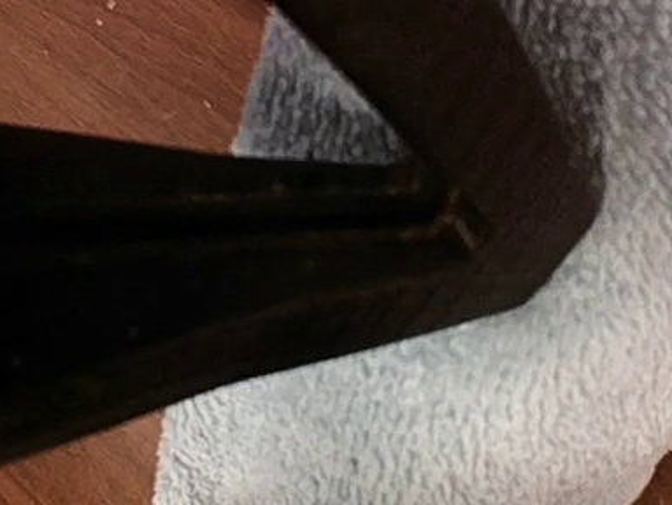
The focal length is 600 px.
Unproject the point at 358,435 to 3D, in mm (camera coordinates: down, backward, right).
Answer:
(25, -80, 3)

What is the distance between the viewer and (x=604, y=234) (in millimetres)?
72

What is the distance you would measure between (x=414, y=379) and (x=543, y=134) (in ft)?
0.151

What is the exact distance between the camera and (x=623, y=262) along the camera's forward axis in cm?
7.2

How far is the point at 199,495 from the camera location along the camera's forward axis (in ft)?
0.294

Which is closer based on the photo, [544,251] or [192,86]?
[544,251]

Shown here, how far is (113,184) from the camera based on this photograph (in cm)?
4.6

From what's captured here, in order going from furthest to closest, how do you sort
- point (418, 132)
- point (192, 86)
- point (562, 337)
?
1. point (192, 86)
2. point (562, 337)
3. point (418, 132)

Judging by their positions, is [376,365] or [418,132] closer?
[418,132]

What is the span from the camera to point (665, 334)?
0.244 feet

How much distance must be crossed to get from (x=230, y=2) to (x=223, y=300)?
110 millimetres

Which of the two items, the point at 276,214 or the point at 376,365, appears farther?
the point at 376,365

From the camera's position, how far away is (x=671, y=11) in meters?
0.061

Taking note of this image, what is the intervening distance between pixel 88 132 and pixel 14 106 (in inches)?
1.28

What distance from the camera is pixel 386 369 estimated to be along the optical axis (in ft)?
0.261

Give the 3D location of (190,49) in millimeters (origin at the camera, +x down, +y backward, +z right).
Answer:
(-48, -134, -35)

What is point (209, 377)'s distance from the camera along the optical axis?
43 mm

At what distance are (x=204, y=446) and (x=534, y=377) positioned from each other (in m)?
0.050

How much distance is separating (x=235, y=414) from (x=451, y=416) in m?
0.031

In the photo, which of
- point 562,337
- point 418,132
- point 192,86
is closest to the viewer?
point 418,132

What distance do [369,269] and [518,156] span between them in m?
0.015

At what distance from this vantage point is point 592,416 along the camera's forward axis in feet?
0.251

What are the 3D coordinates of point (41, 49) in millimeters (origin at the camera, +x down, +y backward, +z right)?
(-57, -149, -84)
